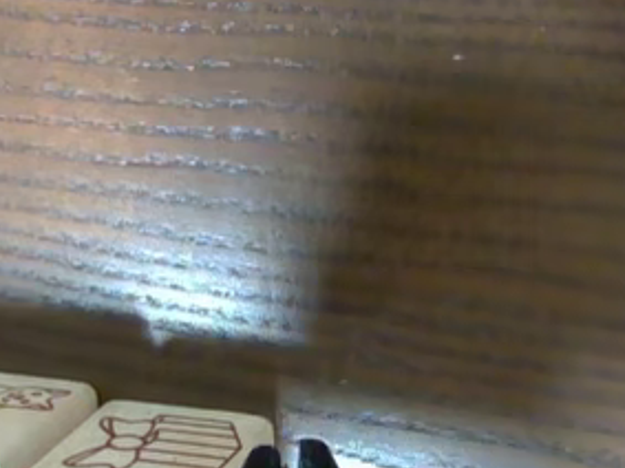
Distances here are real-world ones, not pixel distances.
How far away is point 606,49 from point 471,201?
0.091 feet

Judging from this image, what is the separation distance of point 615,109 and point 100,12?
0.078 meters

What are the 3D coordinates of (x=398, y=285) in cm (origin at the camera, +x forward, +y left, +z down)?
(11.0, -1.3, 0.8)

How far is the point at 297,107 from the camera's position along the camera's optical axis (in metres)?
0.109

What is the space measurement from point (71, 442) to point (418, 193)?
0.062 metres

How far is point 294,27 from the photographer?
10.7 centimetres

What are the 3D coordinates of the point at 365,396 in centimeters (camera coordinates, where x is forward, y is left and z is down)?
(11.2, -0.8, 2.5)

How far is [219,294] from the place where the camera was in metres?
0.114

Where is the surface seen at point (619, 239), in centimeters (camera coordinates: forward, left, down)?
(10.5, -4.4, 0.1)

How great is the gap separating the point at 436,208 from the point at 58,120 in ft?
0.202

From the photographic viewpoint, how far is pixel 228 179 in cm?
11.1

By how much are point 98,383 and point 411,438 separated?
5.2 centimetres

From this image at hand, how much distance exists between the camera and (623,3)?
0.101 meters

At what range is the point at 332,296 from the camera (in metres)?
0.111

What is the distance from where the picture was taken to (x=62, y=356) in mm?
119

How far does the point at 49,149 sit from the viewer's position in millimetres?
115

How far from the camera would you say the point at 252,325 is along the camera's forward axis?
114mm

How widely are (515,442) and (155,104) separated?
0.076 metres
